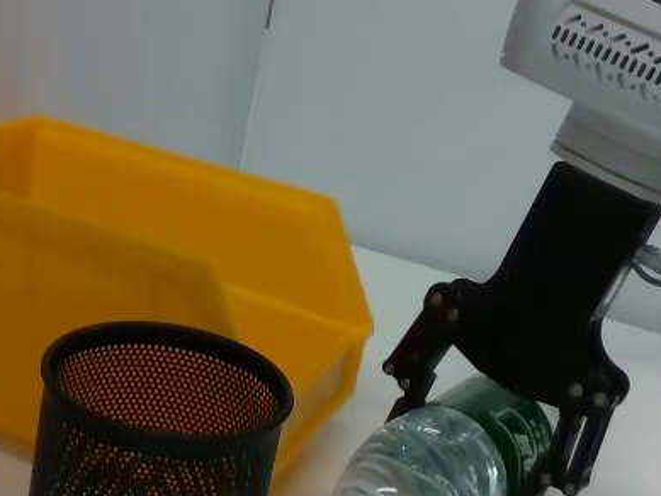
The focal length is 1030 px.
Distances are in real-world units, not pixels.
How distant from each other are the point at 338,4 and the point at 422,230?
198 mm

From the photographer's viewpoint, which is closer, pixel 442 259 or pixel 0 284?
pixel 0 284

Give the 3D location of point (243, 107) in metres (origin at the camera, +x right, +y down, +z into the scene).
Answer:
(-0.073, -0.120, 0.877)

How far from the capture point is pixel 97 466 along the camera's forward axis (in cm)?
31.0

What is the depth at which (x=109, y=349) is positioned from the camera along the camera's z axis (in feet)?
1.20

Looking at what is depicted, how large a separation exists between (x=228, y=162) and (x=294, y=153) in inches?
2.26

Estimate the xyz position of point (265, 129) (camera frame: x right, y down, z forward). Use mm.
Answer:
(-55, -102, 888)

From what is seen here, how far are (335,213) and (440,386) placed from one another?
16.1cm

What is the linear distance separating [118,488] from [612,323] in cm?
56.8

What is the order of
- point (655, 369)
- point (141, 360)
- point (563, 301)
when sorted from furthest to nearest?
point (655, 369) > point (563, 301) > point (141, 360)

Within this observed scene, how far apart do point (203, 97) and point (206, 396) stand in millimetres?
453

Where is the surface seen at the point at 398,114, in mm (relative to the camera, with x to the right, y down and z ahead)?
(55, -109, 850)

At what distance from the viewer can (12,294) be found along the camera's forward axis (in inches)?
17.49

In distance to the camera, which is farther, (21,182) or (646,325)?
(646,325)

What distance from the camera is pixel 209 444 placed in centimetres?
30.8

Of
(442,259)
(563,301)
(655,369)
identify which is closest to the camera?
(563,301)

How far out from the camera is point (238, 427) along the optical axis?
369mm

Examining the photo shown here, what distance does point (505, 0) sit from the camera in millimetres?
798

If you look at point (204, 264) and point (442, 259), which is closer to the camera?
point (204, 264)

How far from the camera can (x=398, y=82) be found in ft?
2.76

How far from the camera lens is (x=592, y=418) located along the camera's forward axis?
17.53 inches

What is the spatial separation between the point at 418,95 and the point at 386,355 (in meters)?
0.27

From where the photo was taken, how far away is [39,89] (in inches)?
22.51
